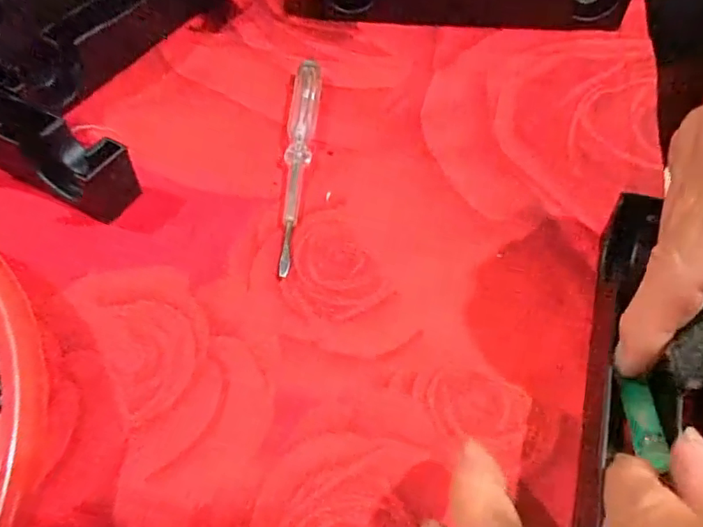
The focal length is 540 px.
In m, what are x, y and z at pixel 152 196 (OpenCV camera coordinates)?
(-0.094, -0.032, 0.255)

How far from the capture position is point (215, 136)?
0.919ft

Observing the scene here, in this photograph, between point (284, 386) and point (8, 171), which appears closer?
point (284, 386)

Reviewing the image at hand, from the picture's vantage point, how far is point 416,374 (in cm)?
20.9

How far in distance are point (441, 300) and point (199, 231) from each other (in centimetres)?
11.3

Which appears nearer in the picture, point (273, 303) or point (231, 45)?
point (273, 303)

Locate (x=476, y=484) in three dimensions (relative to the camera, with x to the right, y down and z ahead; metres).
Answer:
(0.035, 0.062, 0.151)

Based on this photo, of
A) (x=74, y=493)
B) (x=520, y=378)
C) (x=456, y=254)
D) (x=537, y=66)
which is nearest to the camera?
(x=74, y=493)

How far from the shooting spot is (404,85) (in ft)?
0.998

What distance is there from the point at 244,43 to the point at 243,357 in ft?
0.669

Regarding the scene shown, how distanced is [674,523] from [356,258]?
0.489ft

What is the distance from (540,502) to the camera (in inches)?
7.24

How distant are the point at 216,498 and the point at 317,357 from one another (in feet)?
0.203

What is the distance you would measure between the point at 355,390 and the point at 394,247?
0.232ft

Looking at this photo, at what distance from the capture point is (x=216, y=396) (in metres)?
0.200

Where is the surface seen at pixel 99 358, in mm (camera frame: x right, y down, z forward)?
(-97, 37, 208)

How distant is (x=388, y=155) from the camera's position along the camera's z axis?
0.272 meters

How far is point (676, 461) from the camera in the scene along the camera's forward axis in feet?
0.493

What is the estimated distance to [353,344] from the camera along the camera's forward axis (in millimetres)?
217

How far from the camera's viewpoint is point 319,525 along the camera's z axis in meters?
0.177

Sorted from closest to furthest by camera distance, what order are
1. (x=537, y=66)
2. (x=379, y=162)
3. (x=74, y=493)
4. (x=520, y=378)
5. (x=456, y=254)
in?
(x=74, y=493) < (x=520, y=378) < (x=456, y=254) < (x=379, y=162) < (x=537, y=66)

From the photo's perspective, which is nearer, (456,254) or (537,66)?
(456,254)

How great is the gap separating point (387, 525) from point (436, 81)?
9.14 inches
